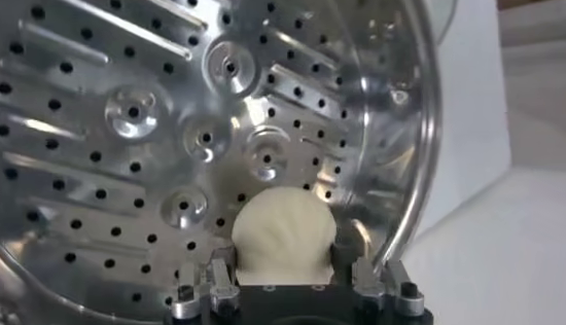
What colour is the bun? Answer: The bun is a creamy white.
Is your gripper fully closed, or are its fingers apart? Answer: Fingers apart
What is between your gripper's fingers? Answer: A round, smooth bun
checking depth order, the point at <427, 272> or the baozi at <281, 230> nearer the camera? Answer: baozi at <281, 230>
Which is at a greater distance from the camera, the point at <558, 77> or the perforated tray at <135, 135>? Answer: point at <558, 77>
